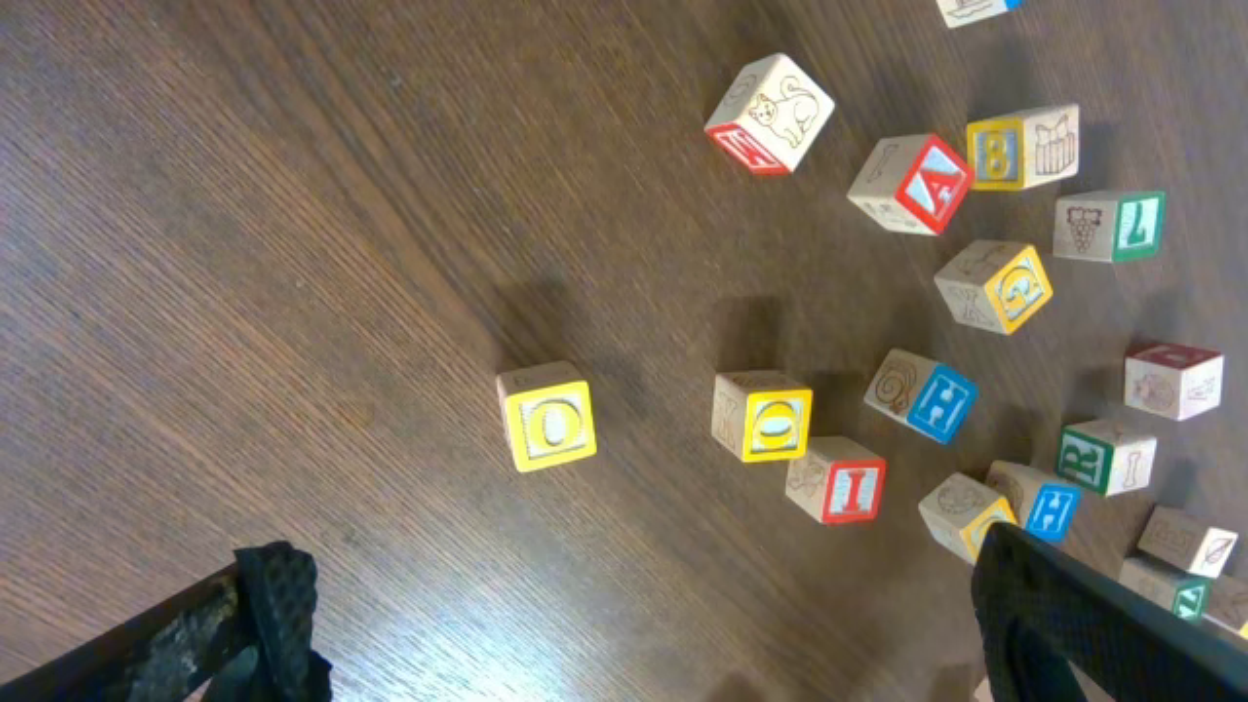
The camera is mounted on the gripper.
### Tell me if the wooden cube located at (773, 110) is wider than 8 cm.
no

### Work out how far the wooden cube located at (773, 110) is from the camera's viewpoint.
22.8 cm

